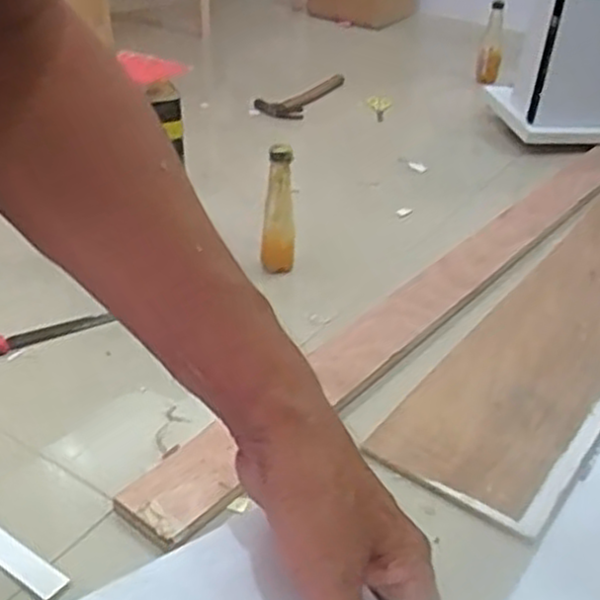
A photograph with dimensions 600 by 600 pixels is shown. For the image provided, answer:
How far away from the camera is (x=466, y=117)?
1.84 meters

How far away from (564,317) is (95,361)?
0.62 meters

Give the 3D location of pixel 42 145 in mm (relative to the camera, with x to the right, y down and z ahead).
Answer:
(-110, -66, 328)

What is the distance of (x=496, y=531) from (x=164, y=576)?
466mm

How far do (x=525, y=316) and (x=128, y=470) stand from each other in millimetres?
555

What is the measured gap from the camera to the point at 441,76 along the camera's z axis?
6.464 ft

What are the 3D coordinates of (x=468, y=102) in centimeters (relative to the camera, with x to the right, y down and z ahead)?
(42.2, -49.7, 185.8)

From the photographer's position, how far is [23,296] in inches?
43.37

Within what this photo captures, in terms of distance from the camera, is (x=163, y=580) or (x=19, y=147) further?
(x=163, y=580)

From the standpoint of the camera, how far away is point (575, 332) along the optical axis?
0.99 m

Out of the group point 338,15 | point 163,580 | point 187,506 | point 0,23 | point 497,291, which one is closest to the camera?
point 0,23

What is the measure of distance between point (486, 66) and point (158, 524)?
1478 millimetres

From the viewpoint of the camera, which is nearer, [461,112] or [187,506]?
[187,506]

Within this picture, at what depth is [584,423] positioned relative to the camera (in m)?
0.85

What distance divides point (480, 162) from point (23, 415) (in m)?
1.16

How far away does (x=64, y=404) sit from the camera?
3.109ft

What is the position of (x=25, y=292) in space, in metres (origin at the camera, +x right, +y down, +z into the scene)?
(-0.390, -0.012, 1.102)

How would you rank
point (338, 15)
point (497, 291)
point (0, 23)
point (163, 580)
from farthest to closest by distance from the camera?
point (338, 15) > point (497, 291) > point (163, 580) > point (0, 23)

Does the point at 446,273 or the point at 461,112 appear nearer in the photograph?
the point at 446,273

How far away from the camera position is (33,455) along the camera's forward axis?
0.84 meters

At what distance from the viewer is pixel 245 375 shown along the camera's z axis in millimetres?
333

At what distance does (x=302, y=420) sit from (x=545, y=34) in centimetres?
131.9

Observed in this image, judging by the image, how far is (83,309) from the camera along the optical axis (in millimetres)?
1088
